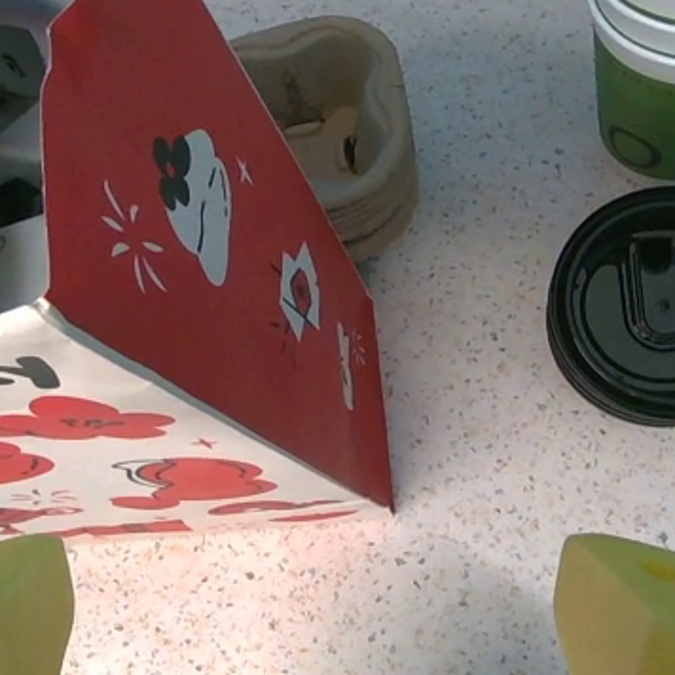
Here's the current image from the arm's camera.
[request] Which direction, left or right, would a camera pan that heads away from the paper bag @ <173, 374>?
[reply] Right
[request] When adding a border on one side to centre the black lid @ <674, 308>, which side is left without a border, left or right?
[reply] Left
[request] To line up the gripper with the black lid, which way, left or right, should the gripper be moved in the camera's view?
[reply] Right
